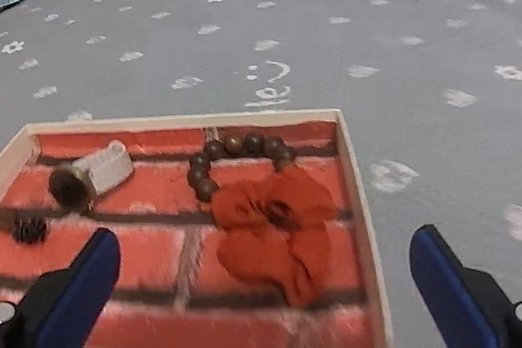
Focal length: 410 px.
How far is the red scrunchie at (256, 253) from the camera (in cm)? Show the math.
True span ≈ 6.8 cm
Opposite edges: (219, 245), (326, 232)
Span in the image = √((326 − 219)² + (245 − 232)²) = 108 px
Distance = focal length × true span / span in the image = 410 × 6.8 / 108 = 25.8 cm
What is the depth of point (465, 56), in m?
0.534
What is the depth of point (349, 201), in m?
0.309
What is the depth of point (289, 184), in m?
0.252
